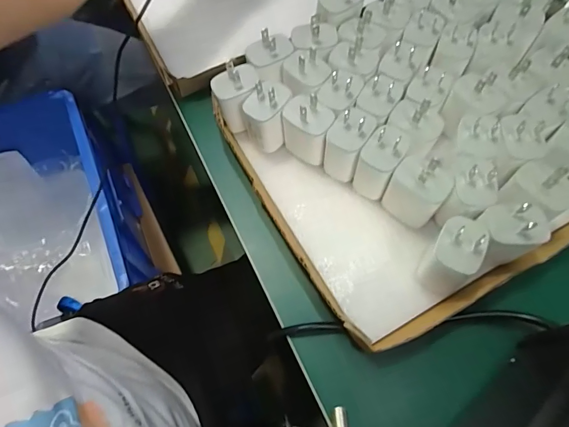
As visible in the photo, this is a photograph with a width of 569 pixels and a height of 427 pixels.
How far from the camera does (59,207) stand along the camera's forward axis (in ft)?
2.62

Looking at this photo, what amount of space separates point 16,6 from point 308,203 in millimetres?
243

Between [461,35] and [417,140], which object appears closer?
[417,140]

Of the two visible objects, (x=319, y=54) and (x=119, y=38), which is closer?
(x=319, y=54)

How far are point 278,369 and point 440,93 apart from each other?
1.140 feet

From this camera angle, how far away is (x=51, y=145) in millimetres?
785

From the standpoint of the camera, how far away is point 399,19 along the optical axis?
34.6cm

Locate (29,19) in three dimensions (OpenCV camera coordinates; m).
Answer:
(-0.171, -0.130, 0.263)

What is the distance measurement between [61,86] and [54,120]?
0.259 feet

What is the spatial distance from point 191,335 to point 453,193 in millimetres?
360

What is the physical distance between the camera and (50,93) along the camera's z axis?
697 mm

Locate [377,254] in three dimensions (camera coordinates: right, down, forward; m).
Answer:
(0.073, 0.032, 0.306)

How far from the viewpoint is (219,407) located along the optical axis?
451 millimetres

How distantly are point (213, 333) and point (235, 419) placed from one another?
0.335 feet

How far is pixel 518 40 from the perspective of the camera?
334 mm

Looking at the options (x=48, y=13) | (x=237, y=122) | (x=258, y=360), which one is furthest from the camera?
(x=258, y=360)

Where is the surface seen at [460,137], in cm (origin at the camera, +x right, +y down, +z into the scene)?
(13.2, -5.7, 29.5)

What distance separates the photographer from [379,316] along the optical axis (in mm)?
284

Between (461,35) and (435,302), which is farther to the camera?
(461,35)

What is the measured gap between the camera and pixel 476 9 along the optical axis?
1.147 feet

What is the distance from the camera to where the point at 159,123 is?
133.7 cm

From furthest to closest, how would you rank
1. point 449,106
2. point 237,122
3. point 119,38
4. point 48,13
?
point 119,38 > point 237,122 > point 449,106 > point 48,13

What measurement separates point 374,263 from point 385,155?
0.270 feet
